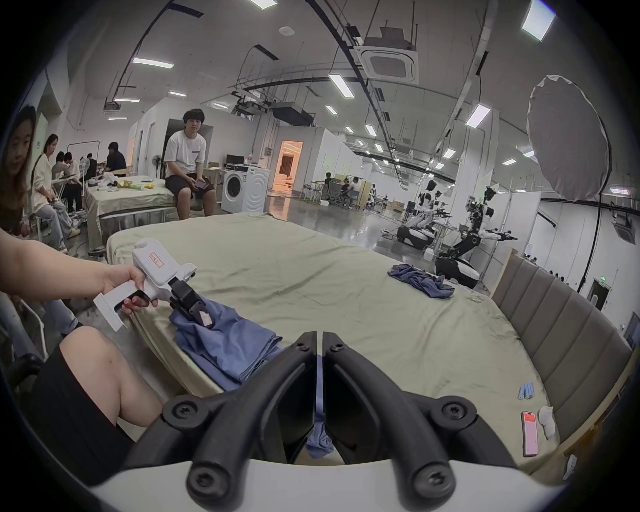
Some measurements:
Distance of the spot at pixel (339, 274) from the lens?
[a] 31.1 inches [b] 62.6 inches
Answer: [a]
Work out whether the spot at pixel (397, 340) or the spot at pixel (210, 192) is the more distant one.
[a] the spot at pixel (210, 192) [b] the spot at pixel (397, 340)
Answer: [a]
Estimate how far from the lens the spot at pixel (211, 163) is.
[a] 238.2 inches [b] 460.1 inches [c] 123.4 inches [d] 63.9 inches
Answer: [a]
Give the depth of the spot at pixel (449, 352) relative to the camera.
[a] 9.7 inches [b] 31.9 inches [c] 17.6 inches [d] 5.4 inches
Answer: [c]
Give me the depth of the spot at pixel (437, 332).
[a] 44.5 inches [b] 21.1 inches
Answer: [b]
